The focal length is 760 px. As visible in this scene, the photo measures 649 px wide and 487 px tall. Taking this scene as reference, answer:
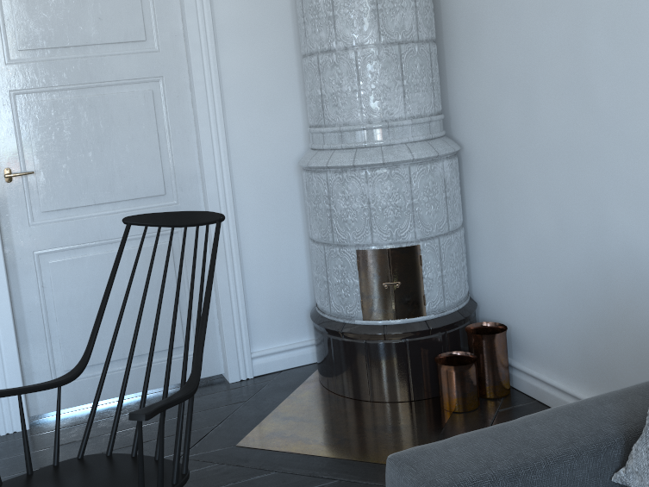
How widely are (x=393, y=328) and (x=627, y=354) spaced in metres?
0.93

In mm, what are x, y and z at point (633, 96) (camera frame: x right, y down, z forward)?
(986, -472, 2449)

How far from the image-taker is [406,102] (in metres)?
3.16

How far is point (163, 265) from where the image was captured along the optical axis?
3576 millimetres

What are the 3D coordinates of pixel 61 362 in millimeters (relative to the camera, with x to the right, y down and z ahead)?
(-1205, 544, 3472)

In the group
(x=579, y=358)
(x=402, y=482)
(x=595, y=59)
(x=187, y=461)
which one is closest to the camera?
(x=402, y=482)

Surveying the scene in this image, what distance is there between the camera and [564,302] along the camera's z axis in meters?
2.97

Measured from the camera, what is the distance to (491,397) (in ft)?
10.7

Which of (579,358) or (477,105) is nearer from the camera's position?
(579,358)

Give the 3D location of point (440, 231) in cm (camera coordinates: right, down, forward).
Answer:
(49, -5, 326)

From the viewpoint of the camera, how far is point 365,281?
3.26 metres

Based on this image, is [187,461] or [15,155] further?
[15,155]

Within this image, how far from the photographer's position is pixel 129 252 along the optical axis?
11.5 ft

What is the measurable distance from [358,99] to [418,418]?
4.33 feet

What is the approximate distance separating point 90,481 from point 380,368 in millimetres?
1496

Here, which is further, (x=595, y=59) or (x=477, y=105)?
(x=477, y=105)

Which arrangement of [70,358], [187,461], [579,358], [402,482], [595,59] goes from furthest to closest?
[70,358] > [579,358] > [595,59] > [187,461] > [402,482]

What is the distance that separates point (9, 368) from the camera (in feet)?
10.8

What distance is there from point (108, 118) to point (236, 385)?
1.40m

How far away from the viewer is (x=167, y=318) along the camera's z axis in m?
3.62

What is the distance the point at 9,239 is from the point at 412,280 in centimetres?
177

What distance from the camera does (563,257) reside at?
2.92m

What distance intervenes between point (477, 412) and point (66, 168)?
6.72ft
